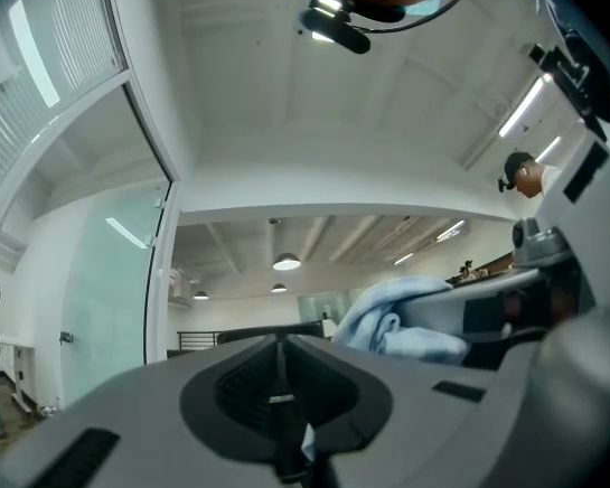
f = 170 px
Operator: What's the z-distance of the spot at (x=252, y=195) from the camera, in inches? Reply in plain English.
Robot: The z-distance from the camera to the spot at (x=252, y=195) is 55.6 inches.
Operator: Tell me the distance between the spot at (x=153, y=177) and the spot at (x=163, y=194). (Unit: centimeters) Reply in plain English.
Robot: Taking depth into account, the spot at (x=153, y=177) and the spot at (x=163, y=194) are 15.2 centimeters apart.
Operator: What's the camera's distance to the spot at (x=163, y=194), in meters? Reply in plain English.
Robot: The distance between the lens and the spot at (x=163, y=194) is 1.031 meters.
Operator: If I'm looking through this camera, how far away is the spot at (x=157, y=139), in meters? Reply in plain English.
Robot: The z-distance from the camera to the spot at (x=157, y=139) is 0.778 meters.
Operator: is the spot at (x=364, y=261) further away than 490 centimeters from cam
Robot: yes
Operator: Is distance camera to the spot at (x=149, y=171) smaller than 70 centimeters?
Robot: no
